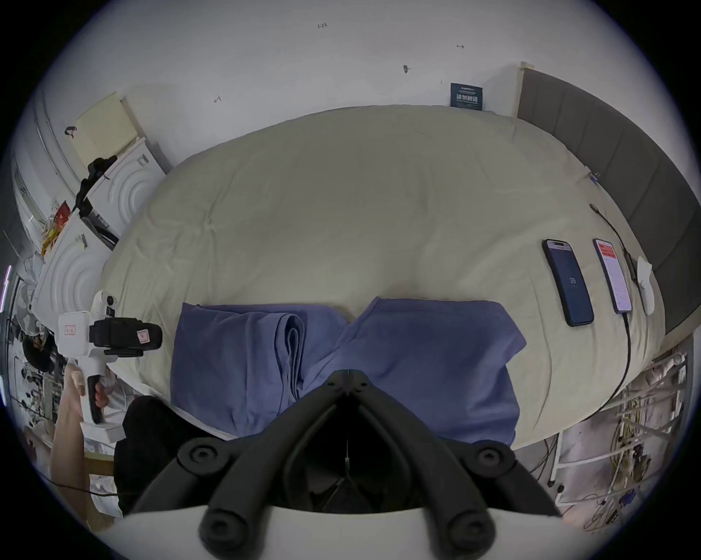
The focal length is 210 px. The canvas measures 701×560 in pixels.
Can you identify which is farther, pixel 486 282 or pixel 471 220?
pixel 471 220

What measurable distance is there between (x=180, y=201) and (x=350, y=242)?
65.1 cm

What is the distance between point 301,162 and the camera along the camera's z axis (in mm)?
449

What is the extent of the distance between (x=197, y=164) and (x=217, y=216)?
27.00 inches

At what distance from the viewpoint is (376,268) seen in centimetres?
26.7

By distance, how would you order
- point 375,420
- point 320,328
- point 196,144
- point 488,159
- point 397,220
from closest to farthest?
point 375,420, point 320,328, point 397,220, point 488,159, point 196,144

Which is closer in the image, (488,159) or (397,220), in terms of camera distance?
(397,220)

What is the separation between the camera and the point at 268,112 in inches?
31.47

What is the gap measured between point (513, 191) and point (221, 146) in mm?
1264

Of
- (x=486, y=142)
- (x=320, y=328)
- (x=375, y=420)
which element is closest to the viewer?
(x=375, y=420)

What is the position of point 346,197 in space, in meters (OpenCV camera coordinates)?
(-0.008, -0.147, 0.347)

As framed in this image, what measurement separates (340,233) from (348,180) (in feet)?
0.47

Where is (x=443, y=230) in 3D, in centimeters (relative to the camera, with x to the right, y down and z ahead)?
(13.7, -7.4, 28.0)

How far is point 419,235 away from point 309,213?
18.6 cm

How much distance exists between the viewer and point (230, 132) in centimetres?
87.0

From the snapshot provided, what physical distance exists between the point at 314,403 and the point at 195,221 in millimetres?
537

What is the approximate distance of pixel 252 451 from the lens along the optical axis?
4.2 centimetres

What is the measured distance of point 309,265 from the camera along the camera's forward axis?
0.935 ft

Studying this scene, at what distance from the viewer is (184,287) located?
306mm

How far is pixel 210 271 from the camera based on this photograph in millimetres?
313

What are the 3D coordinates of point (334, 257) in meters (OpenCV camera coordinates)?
(-0.022, -0.031, 0.284)

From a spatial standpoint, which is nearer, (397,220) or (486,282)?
(486,282)

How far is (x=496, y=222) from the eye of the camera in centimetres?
27.4
